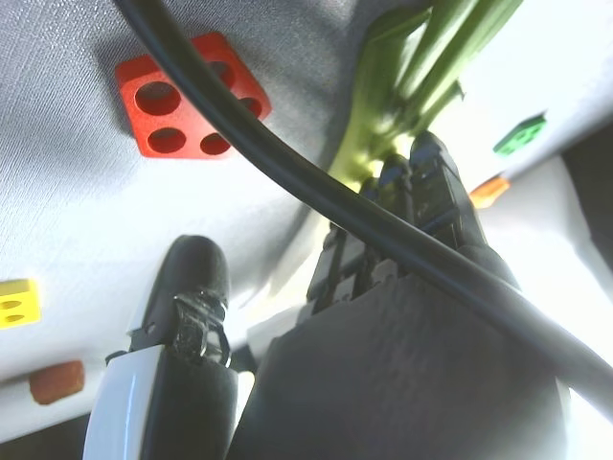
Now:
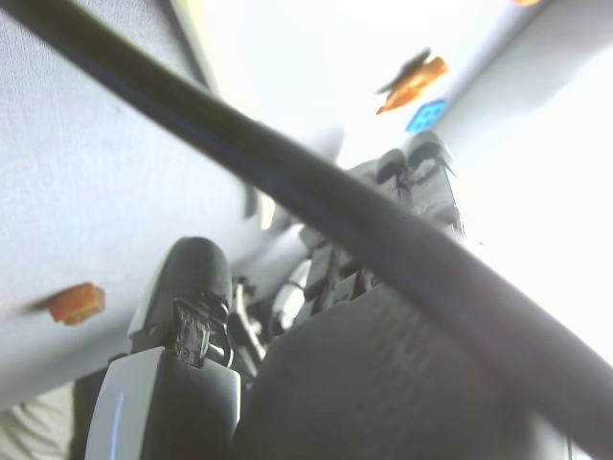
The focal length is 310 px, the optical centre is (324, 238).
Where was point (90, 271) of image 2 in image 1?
[90, 350]
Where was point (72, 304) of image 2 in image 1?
[59, 383]
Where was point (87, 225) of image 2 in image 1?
[132, 313]
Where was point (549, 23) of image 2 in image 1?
[485, 213]
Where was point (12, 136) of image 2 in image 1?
[157, 254]
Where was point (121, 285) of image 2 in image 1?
[97, 362]
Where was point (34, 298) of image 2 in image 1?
[20, 372]
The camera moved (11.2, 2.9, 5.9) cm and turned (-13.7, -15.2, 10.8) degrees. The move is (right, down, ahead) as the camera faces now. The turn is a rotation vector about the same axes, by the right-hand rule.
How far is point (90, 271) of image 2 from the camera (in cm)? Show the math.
Match in image 1: (90, 350)
Lens distortion: small
Corrected for the turn = (90, 350) rotated by (13.7, 15.2, -10.8) degrees = (222, 289)
Disparity in x = 222 - 90 = 132 px
Pixels from centre = 222 - 324 = -102 px
Depth = (focal length * move right - pixels from centre * move ahead) / disparity = (310 * 11.2 - (-102) * 5.9) / 132 = (3472 - (-601.8)) / 132 = 4073.8 / 132 = 30.9 cm
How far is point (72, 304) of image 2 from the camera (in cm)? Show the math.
Match in image 1: (59, 383)
Lens distortion: small
Corrected for the turn = (59, 383) rotated by (13.7, 15.2, -10.8) degrees = (209, 316)
Disparity in x = 209 - 72 = 137 px
Pixels from centre = 209 - 324 = -115 px
Depth = (focal length * move right - pixels from centre * move ahead) / disparity = (310 * 11.2 - (-115) * 5.9) / 137 = (3472 - (-678.5)) / 137 = 4150.5 / 137 = 30.3 cm
